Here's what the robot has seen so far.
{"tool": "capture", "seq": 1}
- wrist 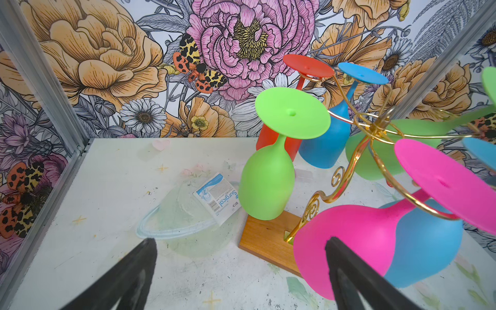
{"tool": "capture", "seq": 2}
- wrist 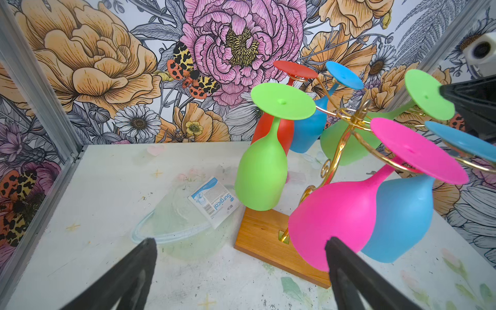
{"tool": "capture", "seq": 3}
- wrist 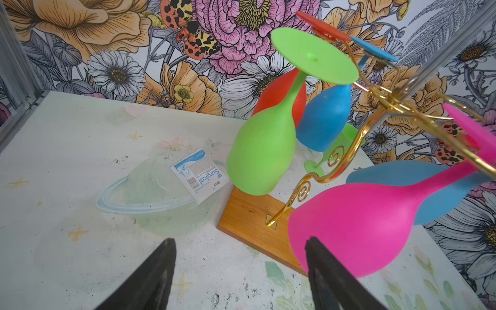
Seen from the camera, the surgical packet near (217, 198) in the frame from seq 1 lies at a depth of 461 mm.
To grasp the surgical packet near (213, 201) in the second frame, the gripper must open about 109 mm.
